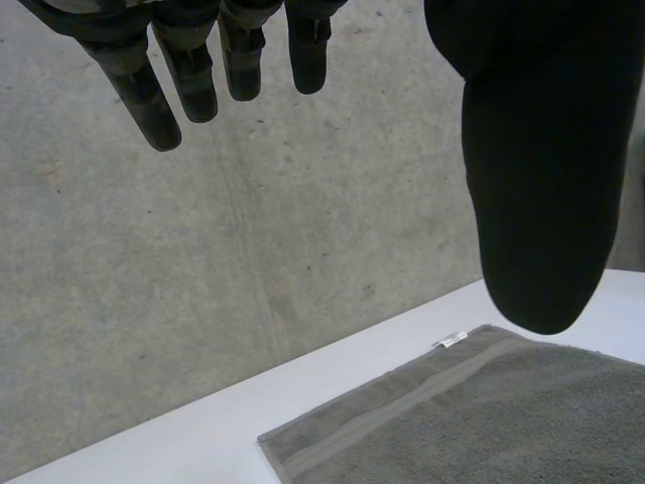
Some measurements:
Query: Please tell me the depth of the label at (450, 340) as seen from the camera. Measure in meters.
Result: That's 0.605 meters.
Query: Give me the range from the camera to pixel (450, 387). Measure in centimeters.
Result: Approximately 49.0 centimeters.
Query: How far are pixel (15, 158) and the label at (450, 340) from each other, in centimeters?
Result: 67.5 centimeters
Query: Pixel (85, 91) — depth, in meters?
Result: Its depth is about 0.568 meters.
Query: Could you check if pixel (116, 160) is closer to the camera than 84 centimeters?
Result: yes
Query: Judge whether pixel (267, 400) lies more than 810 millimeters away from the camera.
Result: no
